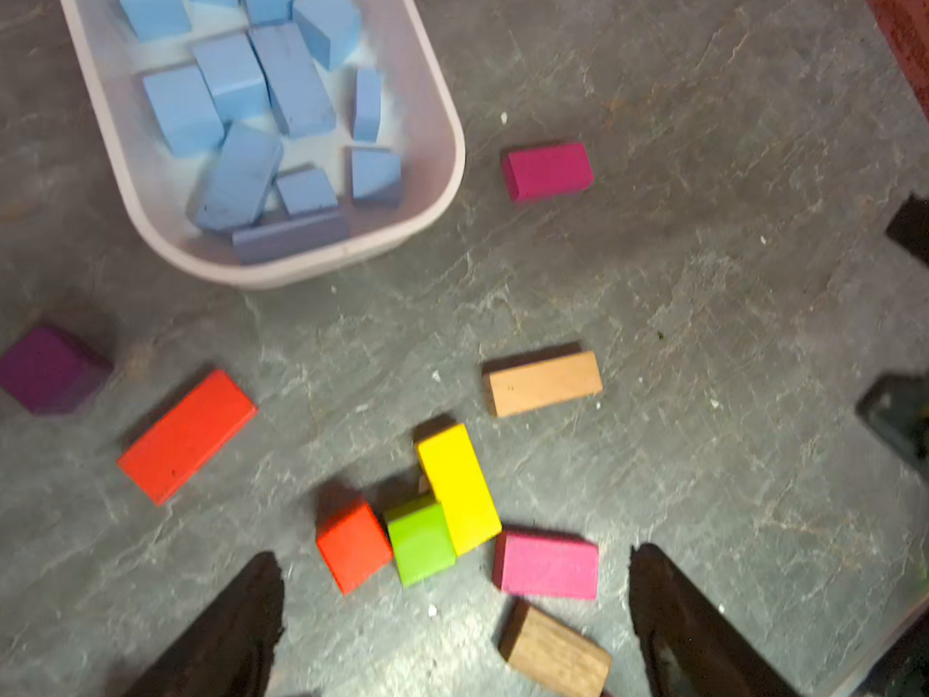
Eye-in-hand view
Suppose a robot labels objects in order along a horizontal pass, and the purple cube at (52,370) gets a later label than the pale blue cube at (325,11). Did it start at the right or left?
right
Which way would a fan aimed from the purple cube at (52,370) at the pale blue cube at (325,11) push the air, right or left as seen by the camera?
right
Reading the image from its top edge downward, does the pale blue cube at (325,11) come after the purple cube at (52,370)?
no
Suppose the wrist-camera picture is spun 180 degrees. Of the purple cube at (52,370) or the pale blue cube at (325,11), which ends up closer to the image's bottom?
the pale blue cube
